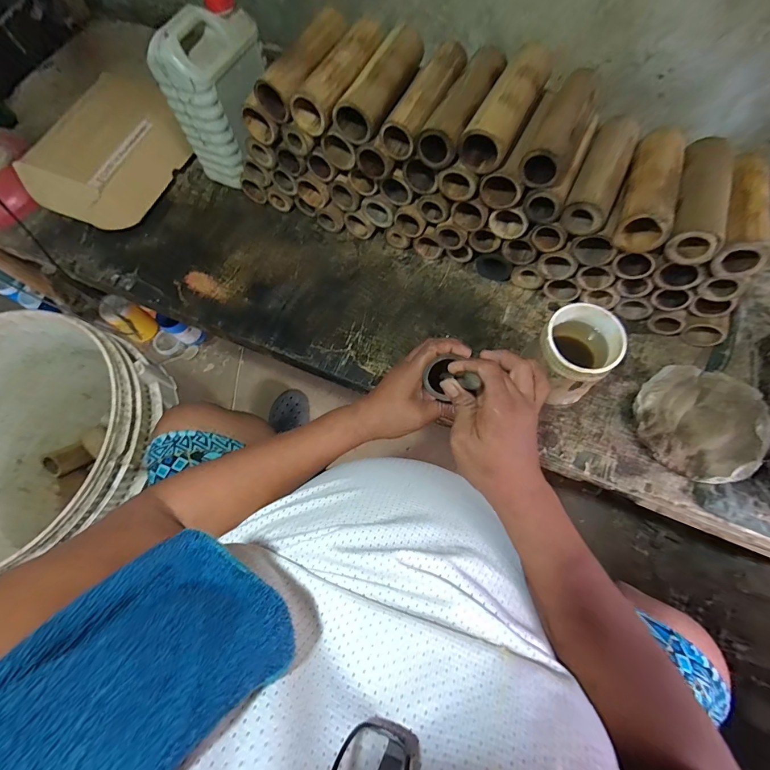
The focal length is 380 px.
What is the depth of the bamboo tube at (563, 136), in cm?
48.1
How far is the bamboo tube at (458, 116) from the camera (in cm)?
49.3
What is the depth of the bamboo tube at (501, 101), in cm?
48.2
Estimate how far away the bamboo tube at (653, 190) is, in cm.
49.4
